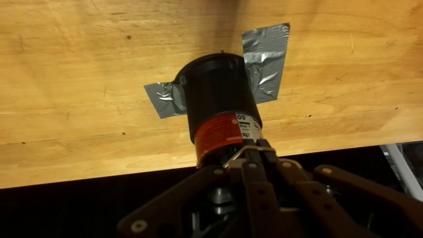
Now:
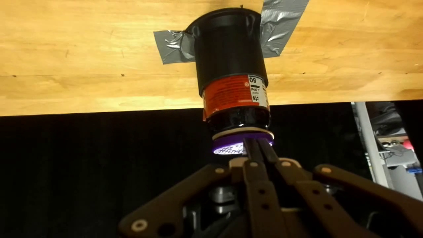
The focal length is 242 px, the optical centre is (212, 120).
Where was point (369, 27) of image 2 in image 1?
[362, 59]
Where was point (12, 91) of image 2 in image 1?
[22, 159]
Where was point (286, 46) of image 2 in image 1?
[280, 88]
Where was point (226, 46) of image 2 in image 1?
[210, 88]
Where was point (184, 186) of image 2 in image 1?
on the gripper
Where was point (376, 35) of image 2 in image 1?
[374, 67]
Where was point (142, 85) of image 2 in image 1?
[144, 143]
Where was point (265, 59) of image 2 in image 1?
[262, 103]
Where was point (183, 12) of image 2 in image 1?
[167, 64]
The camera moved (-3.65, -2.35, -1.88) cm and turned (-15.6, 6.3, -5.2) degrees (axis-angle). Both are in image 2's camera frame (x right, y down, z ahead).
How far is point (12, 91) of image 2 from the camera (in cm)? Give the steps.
Match in image 1: (22, 159)
Lens distortion: small
With the camera's turn undone = (22, 159) rotated by (15.6, -6.3, 5.2) degrees = (-26, 73)
Disparity in x = -26 − 12 = -38 px
Pixels from centre = -26 − 212 = -238 px
Depth = (focal length × move right − pixels from centre × move ahead) / disparity = (242 × (-3.65) − (-238) × (-1.88)) / (-38) = (-883.3 − 447.44) / (-38) = -1330.74 / (-38) = 35.0 cm
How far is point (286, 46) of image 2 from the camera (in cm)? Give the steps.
Match in image 1: (280, 88)
Lens distortion: small
With the camera's turn undone = (280, 88) rotated by (15.6, -6.3, 5.2) degrees = (262, 24)
Disparity in x = 262 − 286 = -24 px
Pixels from centre = 262 − 212 = 50 px
Depth = (focal length × move right − pixels from centre × move ahead) / disparity = (242 × (-3.65) − 50 × (-1.88)) / (-24) = (-883.3 − (-94)) / (-24) = -789.3 / (-24) = 32.9 cm
